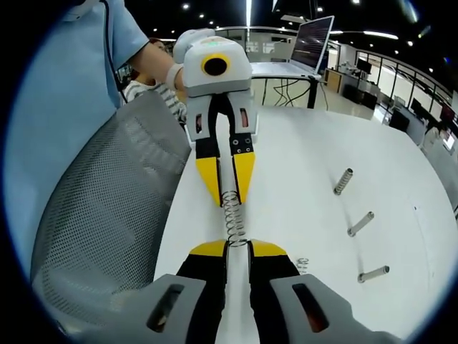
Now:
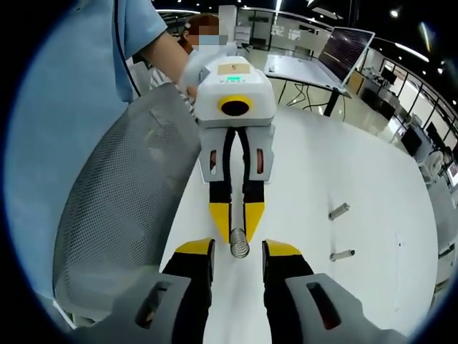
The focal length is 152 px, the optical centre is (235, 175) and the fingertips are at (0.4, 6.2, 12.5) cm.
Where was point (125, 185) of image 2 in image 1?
[114, 185]
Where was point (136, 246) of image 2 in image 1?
[127, 250]
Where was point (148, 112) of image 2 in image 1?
[136, 118]
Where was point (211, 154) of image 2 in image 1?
[197, 119]
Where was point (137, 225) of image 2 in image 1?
[127, 228]
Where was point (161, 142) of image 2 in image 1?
[150, 147]
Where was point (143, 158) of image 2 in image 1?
[132, 161]
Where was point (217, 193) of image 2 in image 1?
[203, 150]
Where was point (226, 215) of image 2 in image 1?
[214, 171]
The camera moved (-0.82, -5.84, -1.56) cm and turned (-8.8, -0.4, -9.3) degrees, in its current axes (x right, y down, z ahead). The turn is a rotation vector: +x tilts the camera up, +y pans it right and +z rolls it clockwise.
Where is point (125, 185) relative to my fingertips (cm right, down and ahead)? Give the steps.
In image 1: (114, 185)
Lens distortion: too large to triangulate
Depth by eye ≈ 19.7 cm
Right of the camera ≈ -17.6 cm
Down from the camera ≈ 1.6 cm
Offset = (right, down, depth) - fingertips = (-17.6, 1.6, 19.7) - (0.4, 6.2, 12.5) = (-18.0, -4.6, 7.2) cm
Between the fingers? no
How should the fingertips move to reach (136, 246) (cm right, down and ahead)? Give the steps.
In image 1: (127, 250)
Lens distortion: too large to triangulate
Depth by eye ≈ 19.7 cm
Right of the camera ≈ -16.8 cm
Down from the camera ≈ 12.0 cm
Offset = (right, down, depth) - fingertips = (-16.8, 12.0, 19.7) - (0.4, 6.2, 12.5) = (-17.2, 5.8, 7.2) cm
Between the fingers? no
